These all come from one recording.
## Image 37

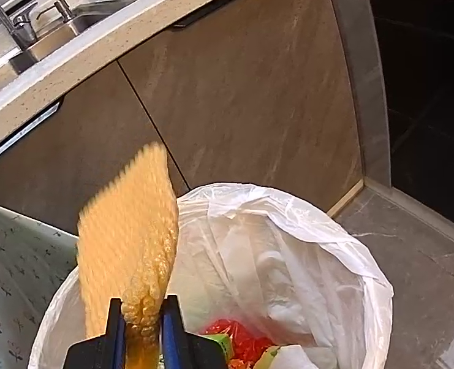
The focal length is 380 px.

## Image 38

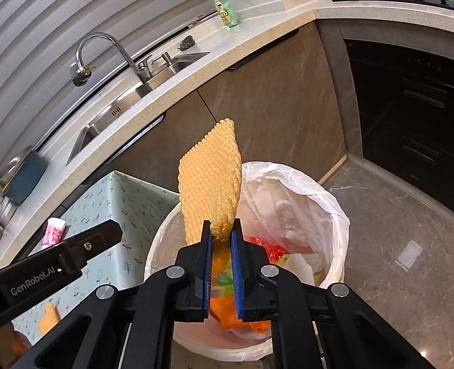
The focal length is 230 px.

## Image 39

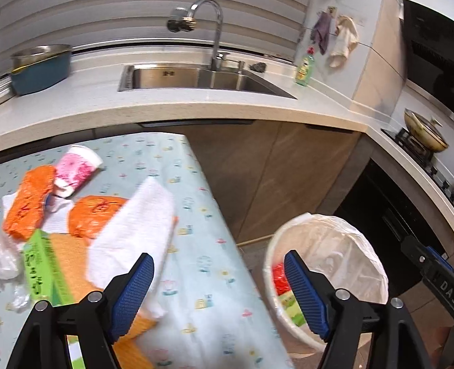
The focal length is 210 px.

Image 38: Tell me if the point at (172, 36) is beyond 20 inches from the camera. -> Yes.
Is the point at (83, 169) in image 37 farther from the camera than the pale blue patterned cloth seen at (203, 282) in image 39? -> Yes.
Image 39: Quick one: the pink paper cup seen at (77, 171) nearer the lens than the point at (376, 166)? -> Yes.
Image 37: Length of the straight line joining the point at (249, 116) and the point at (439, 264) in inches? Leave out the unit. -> 25.9
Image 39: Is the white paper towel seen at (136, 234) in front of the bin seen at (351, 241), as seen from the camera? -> Yes.
